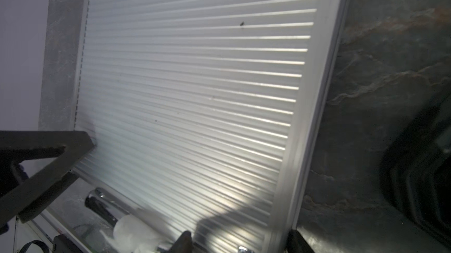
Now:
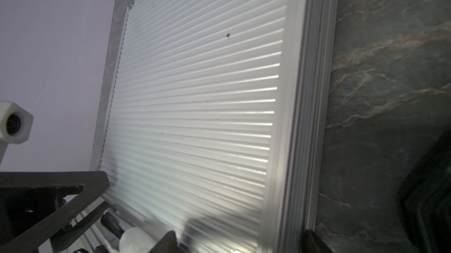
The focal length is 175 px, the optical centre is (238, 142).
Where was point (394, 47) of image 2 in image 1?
[382, 29]
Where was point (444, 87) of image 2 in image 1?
[421, 71]
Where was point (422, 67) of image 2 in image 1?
[404, 51]
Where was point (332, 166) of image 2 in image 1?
[319, 143]
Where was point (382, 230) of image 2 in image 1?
[359, 198]
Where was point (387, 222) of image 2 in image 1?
[365, 191]
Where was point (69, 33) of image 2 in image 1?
out of view
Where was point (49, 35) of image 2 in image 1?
out of view
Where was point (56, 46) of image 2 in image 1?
out of view
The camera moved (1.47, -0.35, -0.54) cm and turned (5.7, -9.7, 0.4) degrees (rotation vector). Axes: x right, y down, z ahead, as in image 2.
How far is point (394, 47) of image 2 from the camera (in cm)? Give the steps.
Same point in image 1: (382, 29)
Lens distortion: small, but non-square pixels can throw off triangulation
Estimated depth ~ 10.6 cm
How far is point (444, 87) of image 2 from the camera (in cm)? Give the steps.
Same point in image 1: (421, 71)
Lens distortion: small
Corrected for the turn = (421, 71) rotated by (-5.7, 9.7, -0.4) degrees = (486, 75)
Shift in x = 486 - 444 = 42 px
Pixels from centre = 486 - 238 = 248 px
Depth = (focal length * move right - pixels from centre * move ahead) / shift = (175 * 1.47 - 248 * (-0.54)) / 42 = (257.25 - (-133.92)) / 42 = 391.17 / 42 = 9.3 cm
